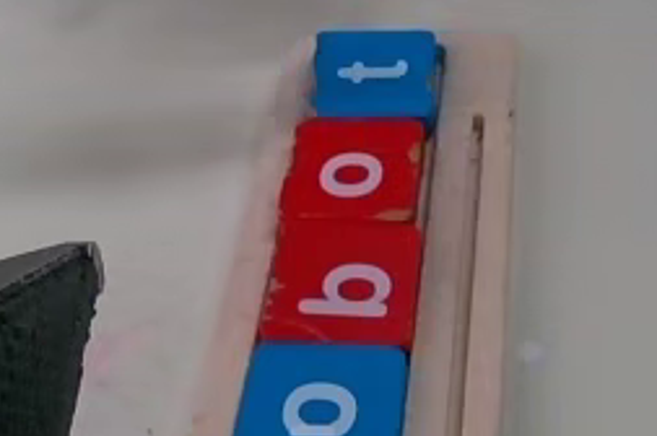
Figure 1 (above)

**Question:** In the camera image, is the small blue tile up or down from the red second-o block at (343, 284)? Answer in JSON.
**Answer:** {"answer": "down"}

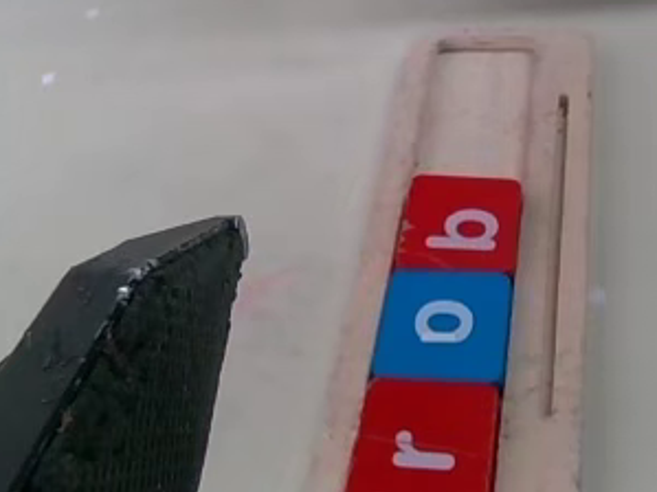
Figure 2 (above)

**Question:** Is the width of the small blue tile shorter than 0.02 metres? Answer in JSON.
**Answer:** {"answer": false}

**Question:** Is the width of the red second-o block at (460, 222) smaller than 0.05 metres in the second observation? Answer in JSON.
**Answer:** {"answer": true}

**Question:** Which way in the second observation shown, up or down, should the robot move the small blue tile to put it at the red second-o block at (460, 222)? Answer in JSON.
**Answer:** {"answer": "up"}

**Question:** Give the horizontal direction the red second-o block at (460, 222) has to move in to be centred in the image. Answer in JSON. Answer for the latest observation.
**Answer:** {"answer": "left"}

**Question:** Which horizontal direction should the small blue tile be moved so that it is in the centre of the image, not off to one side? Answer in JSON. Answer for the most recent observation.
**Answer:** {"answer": "left"}

